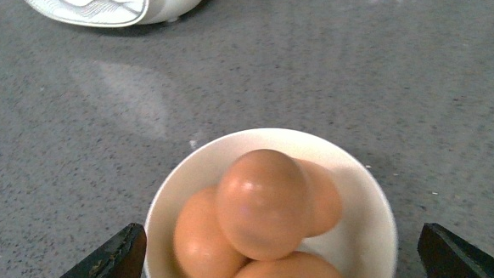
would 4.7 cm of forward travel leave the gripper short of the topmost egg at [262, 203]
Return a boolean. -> false
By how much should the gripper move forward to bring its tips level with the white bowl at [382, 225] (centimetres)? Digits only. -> 4
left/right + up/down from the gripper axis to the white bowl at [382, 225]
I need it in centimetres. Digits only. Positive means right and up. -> (5, -4)
